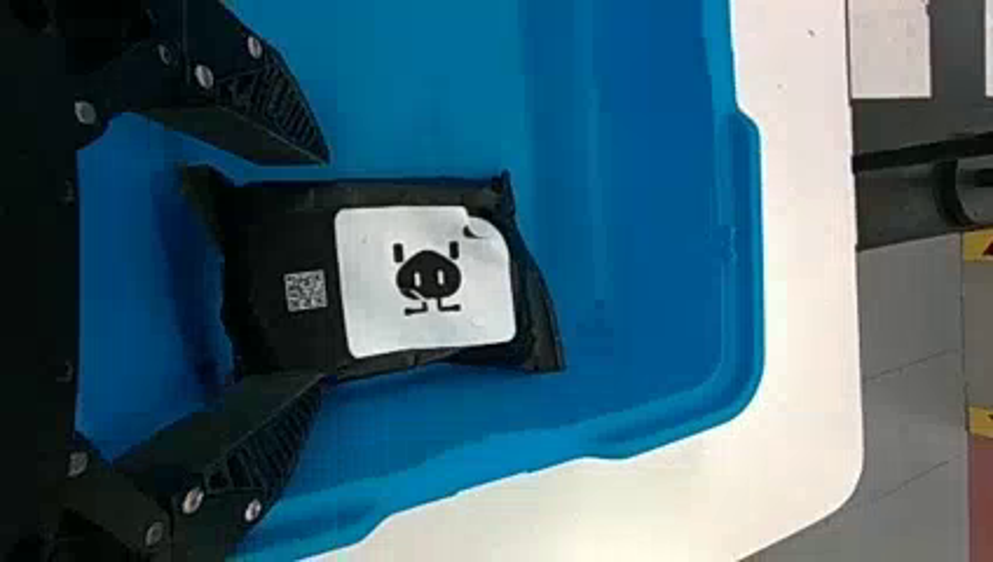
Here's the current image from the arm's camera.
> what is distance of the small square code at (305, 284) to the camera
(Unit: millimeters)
The small square code at (305, 284) sits about 182mm away.
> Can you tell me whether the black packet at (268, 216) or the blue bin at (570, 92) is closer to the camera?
The black packet is closer to the camera.
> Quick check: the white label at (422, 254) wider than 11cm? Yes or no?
no
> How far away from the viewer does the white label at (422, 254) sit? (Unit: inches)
Its depth is about 7.6in.
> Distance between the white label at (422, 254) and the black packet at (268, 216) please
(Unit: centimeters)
Best guess: 5.5cm.
